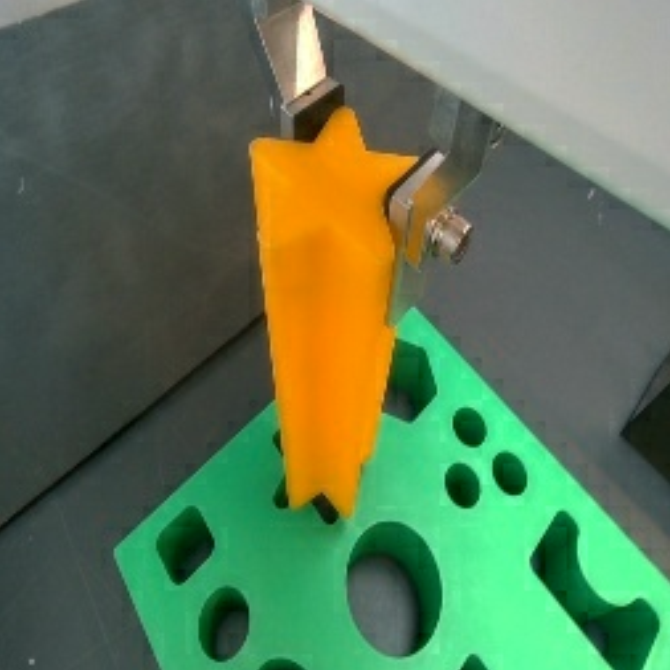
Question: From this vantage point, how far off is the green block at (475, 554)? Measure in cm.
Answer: About 23.6 cm.

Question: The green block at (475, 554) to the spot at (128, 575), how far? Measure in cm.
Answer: Somewhere around 19.3 cm.

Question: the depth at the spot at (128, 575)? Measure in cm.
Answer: It's 22.1 cm away.

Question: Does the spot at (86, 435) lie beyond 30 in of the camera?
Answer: no

